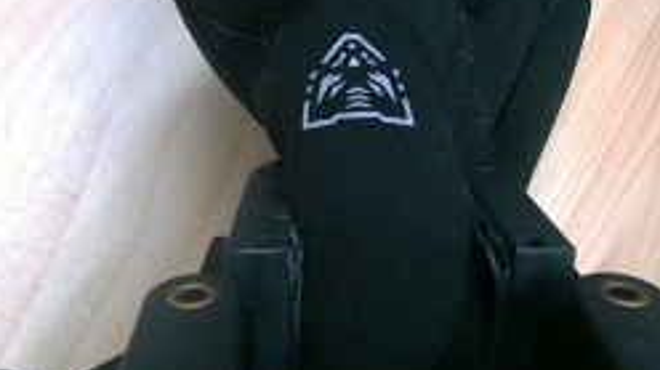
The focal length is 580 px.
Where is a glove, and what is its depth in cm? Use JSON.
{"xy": [376, 267], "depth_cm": 8.1}
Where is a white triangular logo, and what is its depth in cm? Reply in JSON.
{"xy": [357, 86], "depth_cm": 9.1}
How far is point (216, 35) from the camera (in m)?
0.11
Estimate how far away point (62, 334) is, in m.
0.13
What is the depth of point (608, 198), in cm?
17.8
